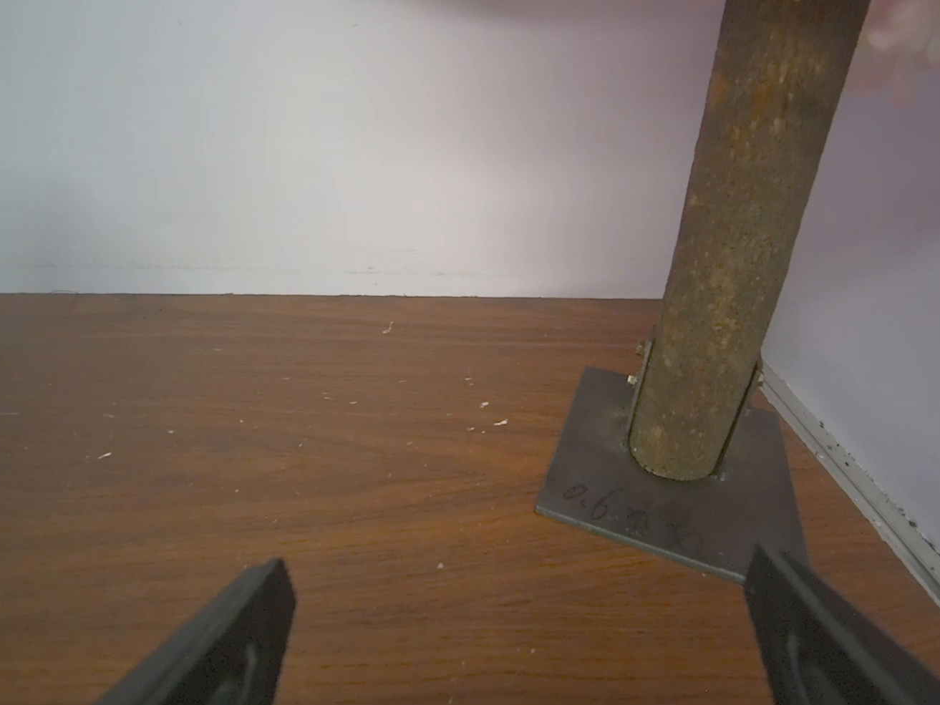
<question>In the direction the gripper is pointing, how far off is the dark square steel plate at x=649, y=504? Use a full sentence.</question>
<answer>The gripper's remaining advance to be level with the dark square steel plate at x=649, y=504 is 15.0 cm.</answer>
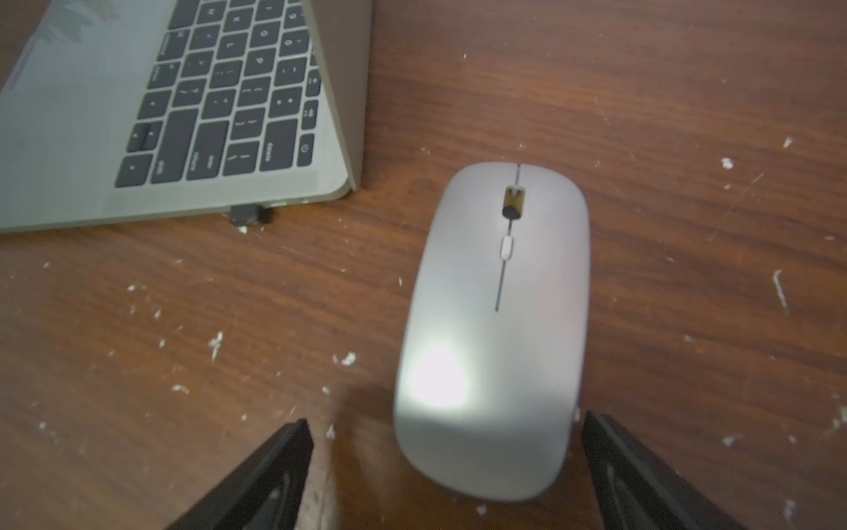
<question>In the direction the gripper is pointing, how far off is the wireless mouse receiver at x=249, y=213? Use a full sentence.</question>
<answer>The gripper's remaining advance to be level with the wireless mouse receiver at x=249, y=213 is 6.7 cm.</answer>
